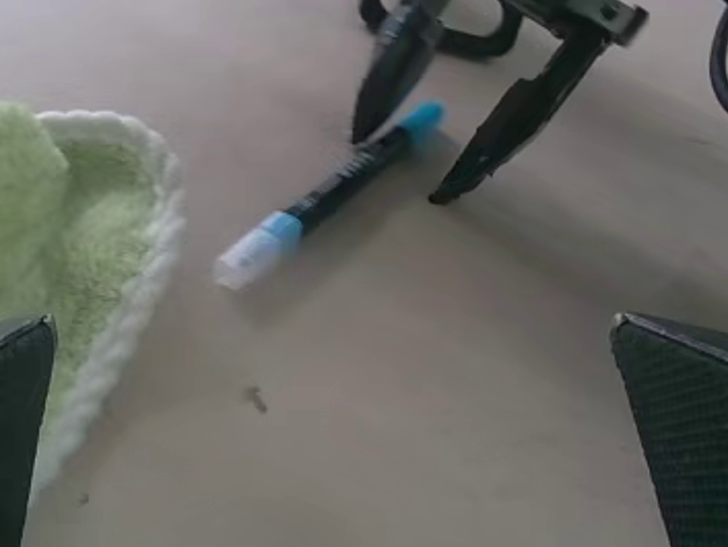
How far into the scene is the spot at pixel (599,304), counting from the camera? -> 275 millimeters
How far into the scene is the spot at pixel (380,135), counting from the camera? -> 308 millimeters
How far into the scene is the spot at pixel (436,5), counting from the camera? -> 277 millimeters
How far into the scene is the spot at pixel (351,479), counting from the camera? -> 193 millimeters
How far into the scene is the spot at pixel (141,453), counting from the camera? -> 179 millimeters
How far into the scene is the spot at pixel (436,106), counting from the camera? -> 334 millimeters
